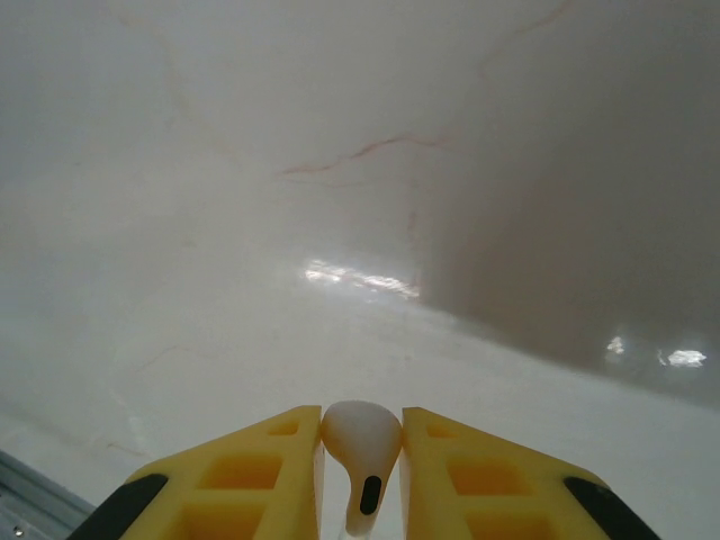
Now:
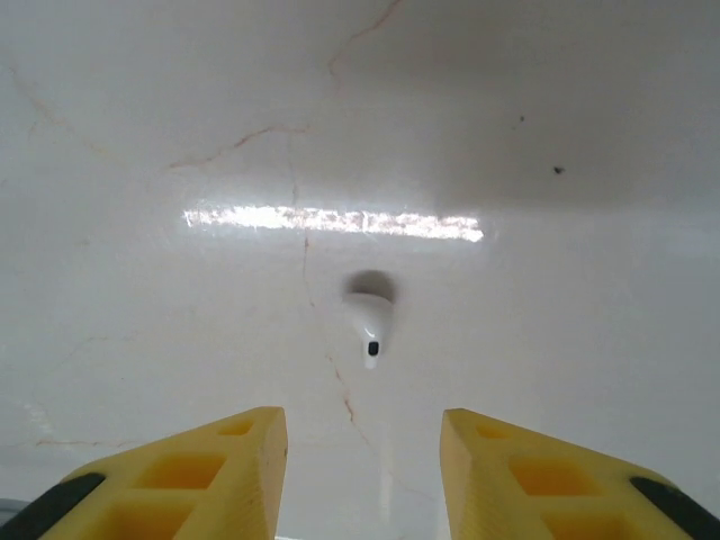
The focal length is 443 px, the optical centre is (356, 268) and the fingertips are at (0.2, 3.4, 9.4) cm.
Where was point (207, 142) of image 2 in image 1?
[329, 149]
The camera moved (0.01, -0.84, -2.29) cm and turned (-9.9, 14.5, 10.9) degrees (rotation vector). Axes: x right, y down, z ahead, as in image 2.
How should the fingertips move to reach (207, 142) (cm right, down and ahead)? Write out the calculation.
In image 1: (329, 149)
Lens distortion: small
Without the rotation = (329, 149) rotated by (9.9, -14.5, -10.9) degrees = (173, 72)
Parallax in y = 72 - 142 = -70 px
Pixels from centre = 72 - 268 = -196 px
Depth = (focal length × move down - pixels from centre × move ahead) / parallax = (443 × (-0.84) - (-196) × (-2.29)) / (-70) = (-372.12 - 448.84) / (-70) = -820.96 / (-70) = 11.7 cm
Right of the camera = (x - centre x) × depth / focal length = (207 - 356) × 11.7 / 443 = -3.9 cm
Down from the camera = (y - centre y) × depth / focal length = (142 - 268) × 11.7 / 443 = -3.3 cm
Offset = (right, down, depth) - fingertips = (-3.9, -3.3, 11.7) - (0.2, 3.4, 9.4) = (-4.1, -6.7, 2.3) cm
Between the fingers? no
